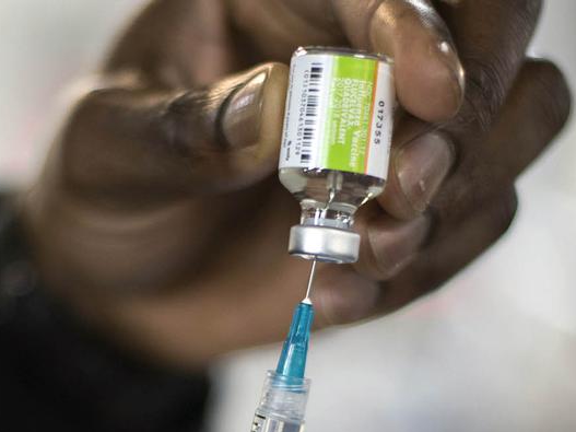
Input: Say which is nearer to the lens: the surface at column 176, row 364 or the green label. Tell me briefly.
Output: The green label, I think.
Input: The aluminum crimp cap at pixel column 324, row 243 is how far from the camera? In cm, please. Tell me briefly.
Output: Roughly 27.5cm.
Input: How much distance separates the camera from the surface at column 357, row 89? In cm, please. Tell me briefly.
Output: I'd say 26.8cm.
